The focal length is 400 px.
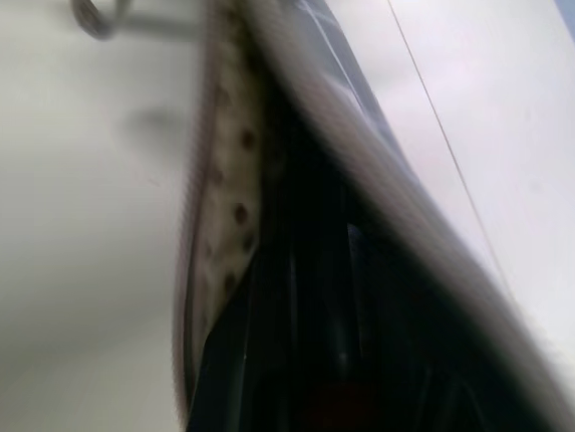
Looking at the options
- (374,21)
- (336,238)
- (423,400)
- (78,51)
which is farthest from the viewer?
(374,21)

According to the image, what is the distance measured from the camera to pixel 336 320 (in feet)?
0.227

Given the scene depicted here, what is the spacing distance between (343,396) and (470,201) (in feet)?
0.857

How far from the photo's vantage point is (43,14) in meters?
0.151

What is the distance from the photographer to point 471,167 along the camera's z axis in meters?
0.305

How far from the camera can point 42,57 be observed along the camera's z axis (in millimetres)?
147

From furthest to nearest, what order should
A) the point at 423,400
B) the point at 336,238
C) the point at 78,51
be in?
1. the point at 78,51
2. the point at 336,238
3. the point at 423,400

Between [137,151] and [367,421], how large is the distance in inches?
5.14

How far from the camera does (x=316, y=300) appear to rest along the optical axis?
0.235 ft

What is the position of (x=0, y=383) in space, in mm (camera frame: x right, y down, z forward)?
(-83, 49, 113)

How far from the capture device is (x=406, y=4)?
328mm

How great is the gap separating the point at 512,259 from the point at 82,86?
11.73 inches

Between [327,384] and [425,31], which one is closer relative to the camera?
[327,384]

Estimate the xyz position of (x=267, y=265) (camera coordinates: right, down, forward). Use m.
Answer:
(-0.004, 0.009, 0.074)

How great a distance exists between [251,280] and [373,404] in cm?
2.8

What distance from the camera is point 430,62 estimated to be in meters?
0.321

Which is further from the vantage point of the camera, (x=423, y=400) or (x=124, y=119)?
(x=124, y=119)

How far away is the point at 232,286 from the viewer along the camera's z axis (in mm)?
79

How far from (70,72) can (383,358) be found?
0.153 m

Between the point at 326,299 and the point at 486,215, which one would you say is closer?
the point at 326,299

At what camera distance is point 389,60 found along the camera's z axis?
0.288 meters

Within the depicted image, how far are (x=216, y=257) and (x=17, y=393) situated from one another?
0.277ft

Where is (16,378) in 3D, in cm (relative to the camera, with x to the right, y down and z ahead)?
(-8.0, 4.8, 11.5)
